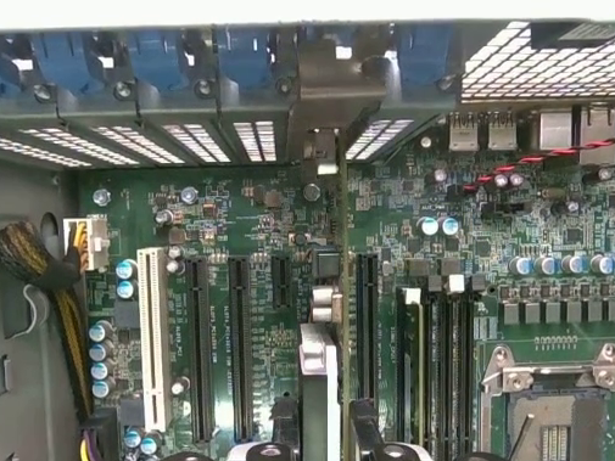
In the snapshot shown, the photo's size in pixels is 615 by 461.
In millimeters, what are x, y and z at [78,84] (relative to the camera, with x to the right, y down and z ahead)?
(-54, -35, 114)

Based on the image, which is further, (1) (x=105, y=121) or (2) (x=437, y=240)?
(2) (x=437, y=240)

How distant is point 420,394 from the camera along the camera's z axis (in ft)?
0.745

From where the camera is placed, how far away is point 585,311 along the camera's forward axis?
0.236 metres

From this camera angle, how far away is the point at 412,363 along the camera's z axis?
23.0cm

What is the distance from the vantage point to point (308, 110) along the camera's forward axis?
0.429 ft

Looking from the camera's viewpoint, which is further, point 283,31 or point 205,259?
point 205,259

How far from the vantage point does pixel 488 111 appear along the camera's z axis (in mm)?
218

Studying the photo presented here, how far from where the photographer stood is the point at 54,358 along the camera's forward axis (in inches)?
8.24

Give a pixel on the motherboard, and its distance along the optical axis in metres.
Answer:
(515, 262), 0.232 metres

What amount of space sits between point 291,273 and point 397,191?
6.5 cm

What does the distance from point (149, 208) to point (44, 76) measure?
12.3 centimetres

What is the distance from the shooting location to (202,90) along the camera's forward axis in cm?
12.3

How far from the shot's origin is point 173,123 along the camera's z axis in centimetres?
13.6

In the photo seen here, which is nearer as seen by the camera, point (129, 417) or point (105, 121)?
point (105, 121)

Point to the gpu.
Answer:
(320, 371)

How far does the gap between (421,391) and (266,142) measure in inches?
5.47

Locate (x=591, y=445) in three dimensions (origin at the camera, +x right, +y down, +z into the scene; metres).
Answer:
(0.145, 0.110, 0.240)

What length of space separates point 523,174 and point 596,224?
1.80 inches
